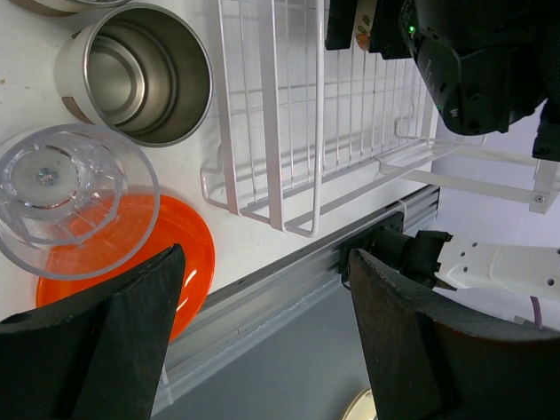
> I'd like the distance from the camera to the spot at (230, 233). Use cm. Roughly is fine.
approximately 38 cm
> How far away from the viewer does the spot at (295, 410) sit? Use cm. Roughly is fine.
approximately 57 cm
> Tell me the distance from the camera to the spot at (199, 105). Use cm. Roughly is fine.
approximately 23 cm
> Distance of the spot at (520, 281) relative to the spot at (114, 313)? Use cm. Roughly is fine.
approximately 45 cm
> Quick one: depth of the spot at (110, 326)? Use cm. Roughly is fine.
approximately 9 cm
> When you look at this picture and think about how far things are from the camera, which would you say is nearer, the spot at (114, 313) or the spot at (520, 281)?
the spot at (114, 313)
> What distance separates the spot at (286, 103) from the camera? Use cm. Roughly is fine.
approximately 39 cm
